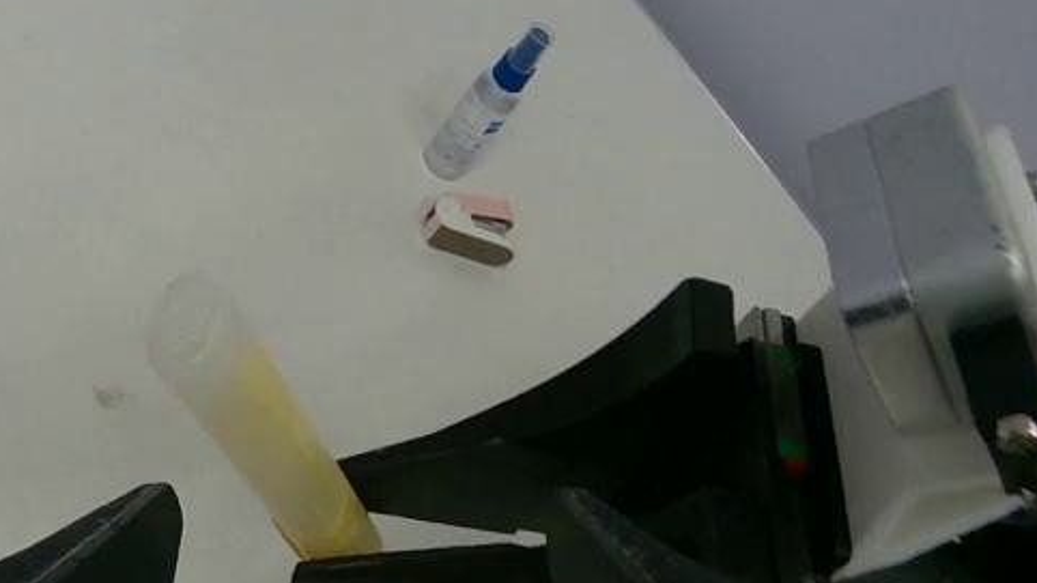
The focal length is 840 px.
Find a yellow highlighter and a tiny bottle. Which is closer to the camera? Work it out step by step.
Yellow highlighter: at (209, 356), depth ~ 16.0 cm
Tiny bottle: at (491, 102), depth ~ 52.8 cm
Comparison: 16.0 < 52.8
Closer: yellow highlighter
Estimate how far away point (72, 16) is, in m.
0.515
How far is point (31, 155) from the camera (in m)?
0.472
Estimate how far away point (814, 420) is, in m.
0.166
